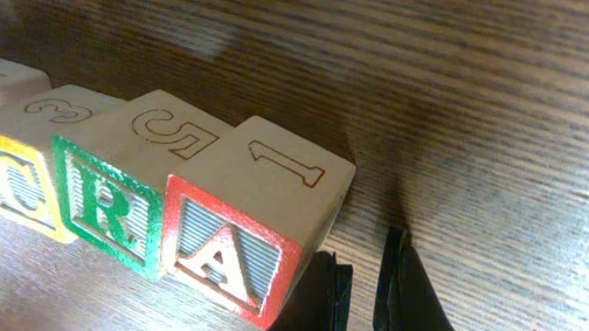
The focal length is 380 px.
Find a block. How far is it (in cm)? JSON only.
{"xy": [256, 193], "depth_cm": 7.7}
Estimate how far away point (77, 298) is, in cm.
18.5
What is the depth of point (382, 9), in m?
0.076
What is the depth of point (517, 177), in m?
0.080
